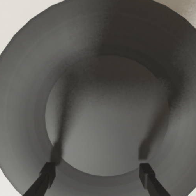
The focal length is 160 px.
- What's the straight distance from the plate near 106,102 over to point 68,145?
[A] 9.1 centimetres [B] 5.1 centimetres [C] 28.2 centimetres [D] 16.0 centimetres
- [B] 5.1 centimetres
- I'd like the distance from the camera to the plate near 106,102.
[A] 8.1 centimetres [B] 13.4 centimetres [C] 22.4 centimetres
- [B] 13.4 centimetres
- Please verify whether the lens is less than 6 centimetres from point 79,68.
[A] Yes [B] No
- [B] No
- Depth reading at point 76,128?
[A] 13.7 centimetres [B] 5.5 centimetres [C] 8.7 centimetres
- [A] 13.7 centimetres
- Tell me the distance between the camera and point 68,145.
[A] 6.8 centimetres [B] 13.9 centimetres
- [B] 13.9 centimetres
